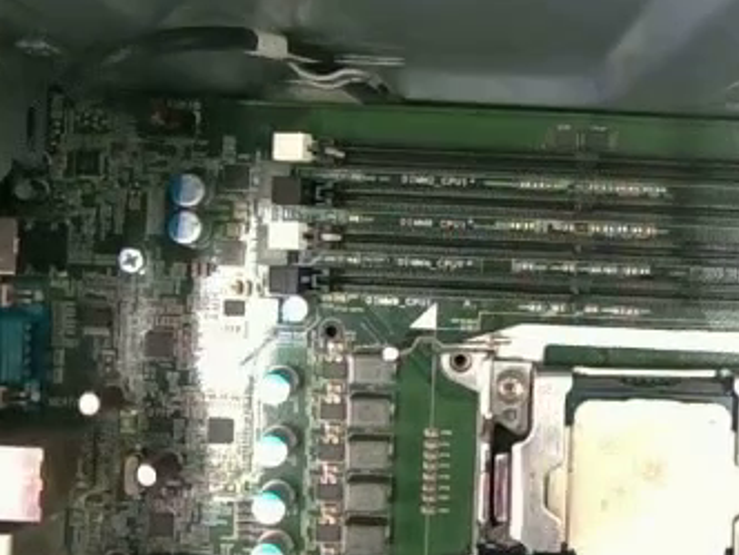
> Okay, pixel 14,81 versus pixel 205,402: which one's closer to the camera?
Pixel 14,81.
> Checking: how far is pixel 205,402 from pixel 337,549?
~5.0 cm.
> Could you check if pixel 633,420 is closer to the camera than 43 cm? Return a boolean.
True
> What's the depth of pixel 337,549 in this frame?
~22.7 cm.
